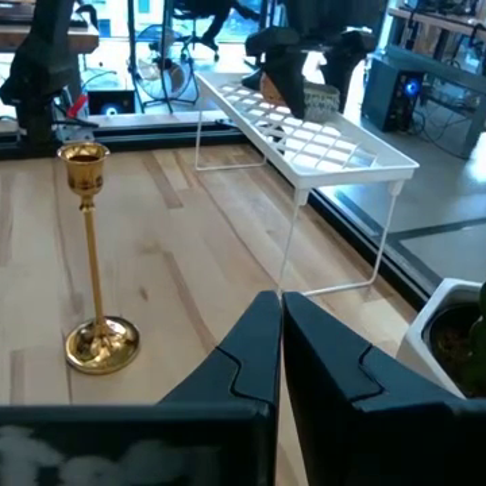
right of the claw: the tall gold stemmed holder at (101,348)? nope
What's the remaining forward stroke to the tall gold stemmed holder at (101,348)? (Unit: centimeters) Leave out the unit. 22.8
